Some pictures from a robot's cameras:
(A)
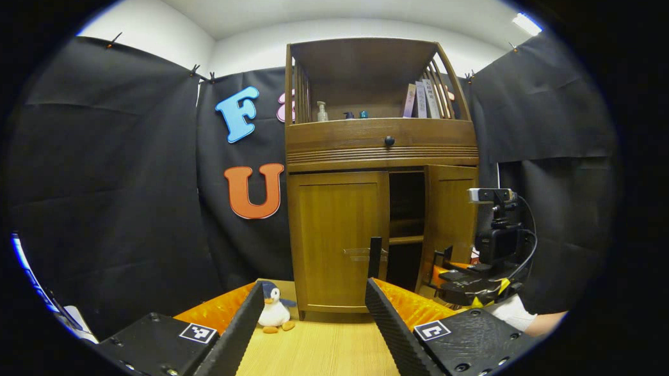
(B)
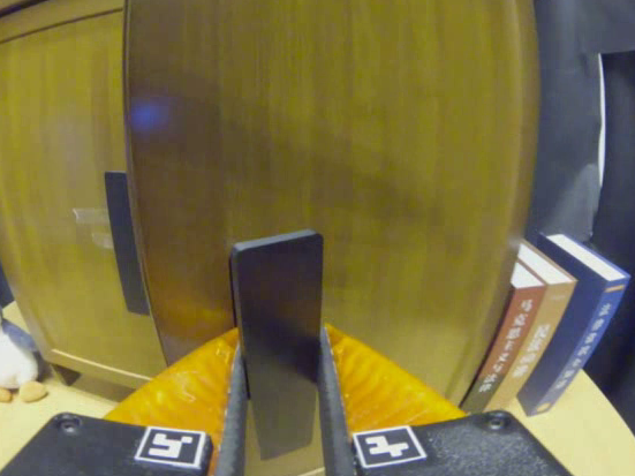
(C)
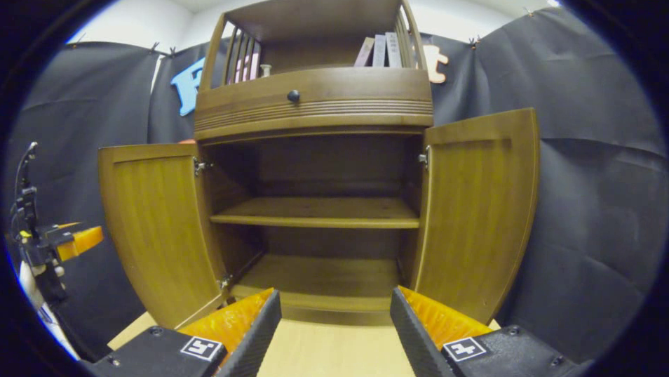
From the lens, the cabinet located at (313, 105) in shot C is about 44.2cm away.
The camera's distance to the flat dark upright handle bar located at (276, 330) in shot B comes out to 13.4cm.
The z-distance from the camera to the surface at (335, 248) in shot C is 85.9cm.
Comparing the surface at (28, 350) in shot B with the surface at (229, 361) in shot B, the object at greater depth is the surface at (28, 350) in shot B.
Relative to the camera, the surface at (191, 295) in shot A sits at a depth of 66.5cm.
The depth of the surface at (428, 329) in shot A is 6.6cm.
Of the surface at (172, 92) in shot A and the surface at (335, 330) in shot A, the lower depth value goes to the surface at (335, 330) in shot A.
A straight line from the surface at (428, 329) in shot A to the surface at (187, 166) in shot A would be 104.4cm long.
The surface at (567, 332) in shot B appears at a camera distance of 37.8cm.
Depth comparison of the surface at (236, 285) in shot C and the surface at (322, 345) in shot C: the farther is the surface at (236, 285) in shot C.
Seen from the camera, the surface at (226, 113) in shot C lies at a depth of 45.9cm.
